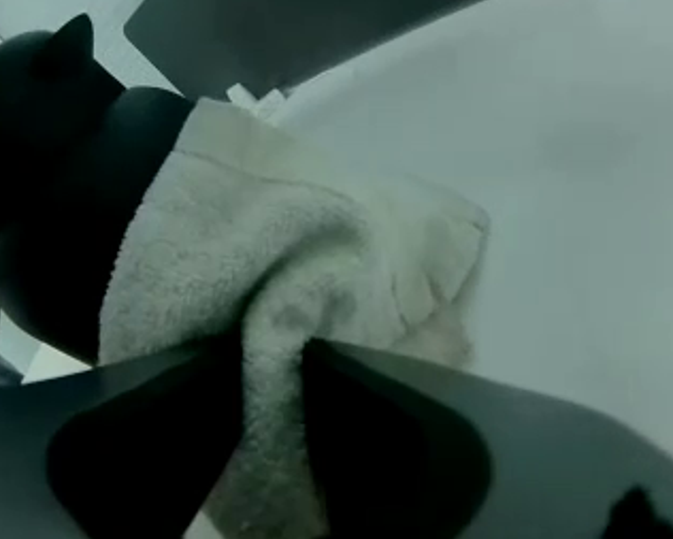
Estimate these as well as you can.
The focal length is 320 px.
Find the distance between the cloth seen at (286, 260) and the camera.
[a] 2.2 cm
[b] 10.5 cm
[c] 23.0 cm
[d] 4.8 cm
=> b
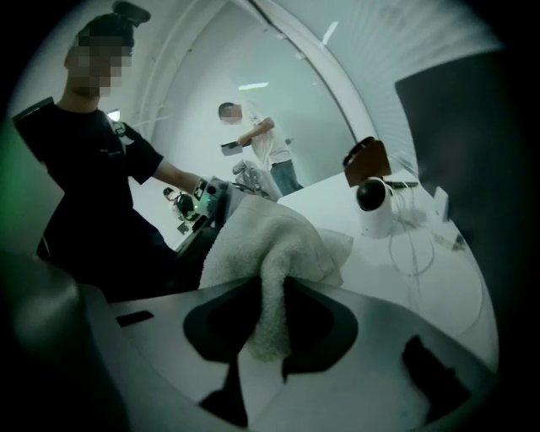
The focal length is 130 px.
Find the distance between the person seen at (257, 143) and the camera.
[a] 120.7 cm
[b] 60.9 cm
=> a
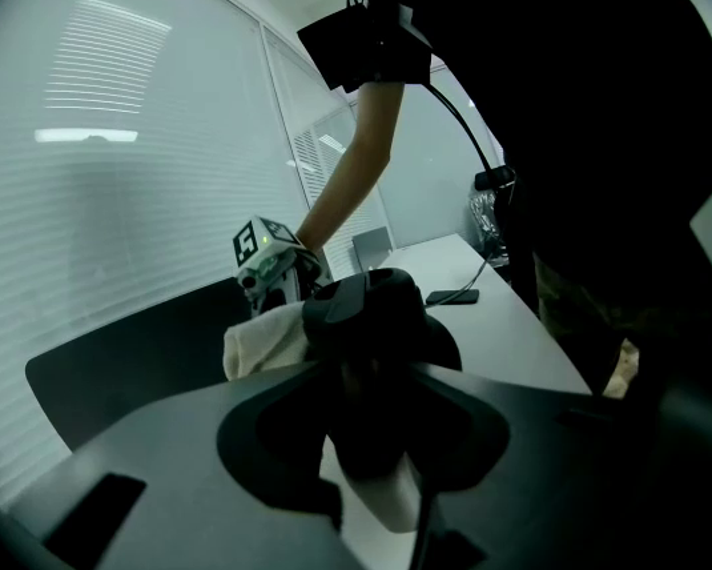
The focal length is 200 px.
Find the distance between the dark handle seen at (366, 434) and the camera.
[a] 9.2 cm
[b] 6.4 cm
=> a
